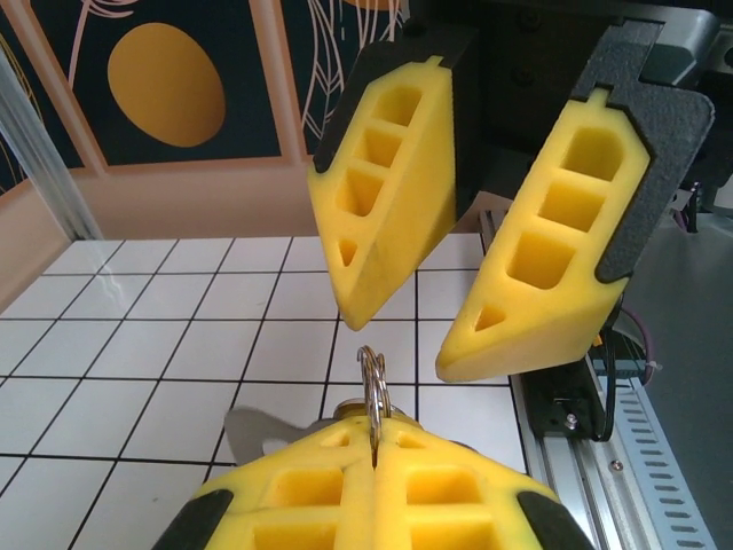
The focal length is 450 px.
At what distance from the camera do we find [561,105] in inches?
4.81

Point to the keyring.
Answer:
(372, 384)

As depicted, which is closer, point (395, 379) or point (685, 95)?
point (685, 95)

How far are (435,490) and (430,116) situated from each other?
80 millimetres

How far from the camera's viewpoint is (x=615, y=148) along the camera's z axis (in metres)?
0.091

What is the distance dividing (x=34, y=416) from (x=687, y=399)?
69.8cm

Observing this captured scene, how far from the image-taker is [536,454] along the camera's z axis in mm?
422

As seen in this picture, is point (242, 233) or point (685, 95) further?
point (242, 233)

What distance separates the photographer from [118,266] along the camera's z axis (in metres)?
0.722

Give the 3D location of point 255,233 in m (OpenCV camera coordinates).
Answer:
(-0.196, -0.080, 0.819)

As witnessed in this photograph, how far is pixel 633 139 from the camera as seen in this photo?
0.292ft

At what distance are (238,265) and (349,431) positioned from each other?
2.110ft

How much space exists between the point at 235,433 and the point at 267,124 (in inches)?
18.28

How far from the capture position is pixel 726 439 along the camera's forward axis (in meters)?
0.416

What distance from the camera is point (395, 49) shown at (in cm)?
11.5

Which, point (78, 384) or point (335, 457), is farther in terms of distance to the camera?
point (78, 384)

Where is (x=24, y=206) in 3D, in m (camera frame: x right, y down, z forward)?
(-0.565, -0.118, 0.746)

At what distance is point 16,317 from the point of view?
642mm
